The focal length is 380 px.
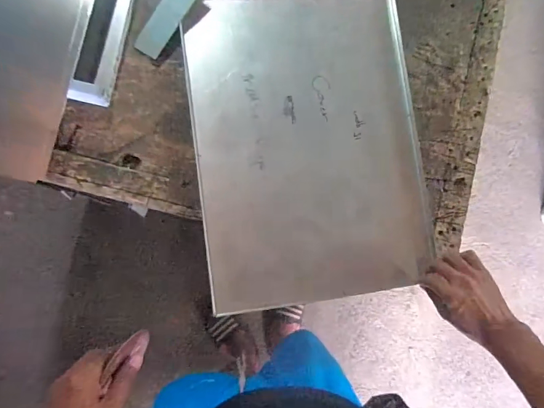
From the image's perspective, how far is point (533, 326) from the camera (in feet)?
4.768

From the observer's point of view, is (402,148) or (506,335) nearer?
(506,335)

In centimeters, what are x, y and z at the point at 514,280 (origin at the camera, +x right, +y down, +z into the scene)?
(95.4, 30.2, 139.5)

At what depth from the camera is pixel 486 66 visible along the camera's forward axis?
2.077 feet

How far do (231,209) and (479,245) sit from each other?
122.9cm

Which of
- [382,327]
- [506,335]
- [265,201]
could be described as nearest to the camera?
[506,335]

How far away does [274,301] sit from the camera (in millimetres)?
571

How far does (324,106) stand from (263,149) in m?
0.123

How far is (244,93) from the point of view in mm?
602

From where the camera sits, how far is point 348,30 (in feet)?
2.043

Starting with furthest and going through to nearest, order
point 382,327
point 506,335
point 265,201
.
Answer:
point 382,327 > point 265,201 > point 506,335

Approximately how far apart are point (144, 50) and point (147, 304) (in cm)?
94.2

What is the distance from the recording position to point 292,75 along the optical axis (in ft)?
2.011

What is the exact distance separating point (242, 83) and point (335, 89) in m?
0.148

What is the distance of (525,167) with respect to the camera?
1459 mm

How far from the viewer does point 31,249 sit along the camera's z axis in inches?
55.32

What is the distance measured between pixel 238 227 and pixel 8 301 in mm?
1165

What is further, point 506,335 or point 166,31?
point 166,31

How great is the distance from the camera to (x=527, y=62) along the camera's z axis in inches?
61.61

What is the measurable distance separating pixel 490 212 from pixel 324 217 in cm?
117.3

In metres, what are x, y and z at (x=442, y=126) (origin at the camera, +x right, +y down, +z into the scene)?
(0.289, -0.130, 0.622)

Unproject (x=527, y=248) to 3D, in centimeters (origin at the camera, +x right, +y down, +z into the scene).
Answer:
(100.6, 17.6, 139.7)
